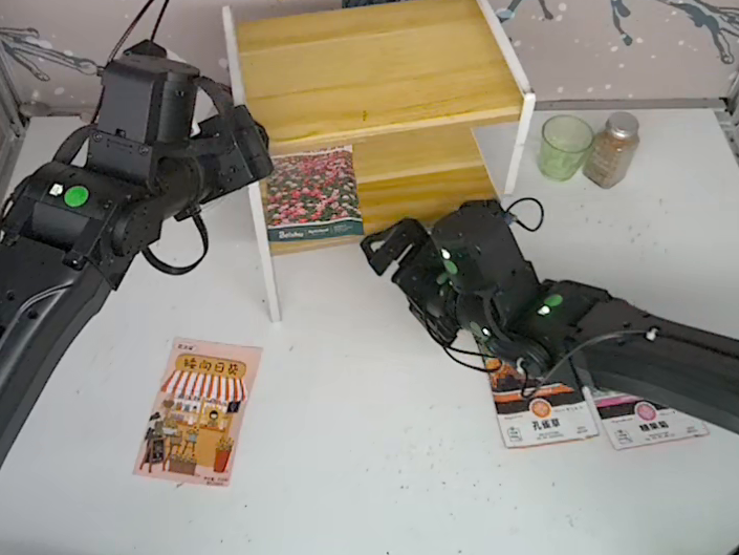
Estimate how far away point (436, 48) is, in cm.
83.5
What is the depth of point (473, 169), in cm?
94.3
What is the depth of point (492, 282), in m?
0.660
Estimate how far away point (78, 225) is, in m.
0.480
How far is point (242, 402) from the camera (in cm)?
91.3
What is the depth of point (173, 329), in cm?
99.5
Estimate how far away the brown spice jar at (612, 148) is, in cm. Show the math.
Edge pixels: (595, 183), (630, 112)
True size ≈ 11.4 cm
Size in the image = √((630 - 595)² + (183 - 112)²) = 79 px
Focal length ≈ 760 px
Distance from the camera = focal length · true size / size in the image = 760 · 11.4 / 79 = 109.7 cm
